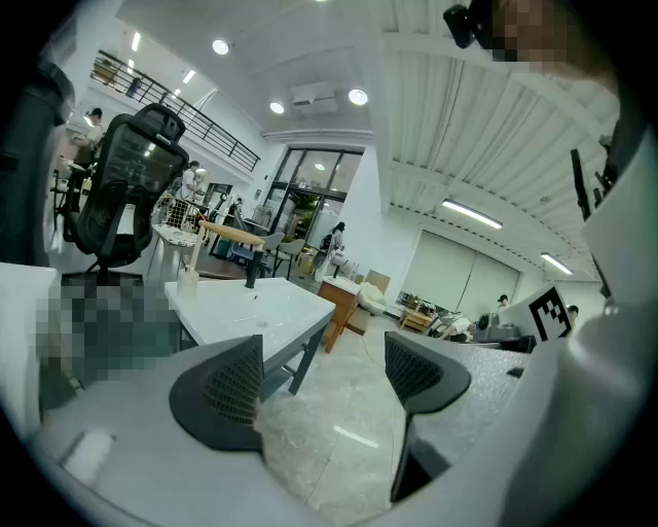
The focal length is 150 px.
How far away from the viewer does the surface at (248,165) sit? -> 5.02 meters.
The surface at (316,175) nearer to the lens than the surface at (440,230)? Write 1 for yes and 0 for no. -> 0
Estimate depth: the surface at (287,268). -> 3.12 meters.
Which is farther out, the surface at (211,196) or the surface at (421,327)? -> The surface at (211,196).
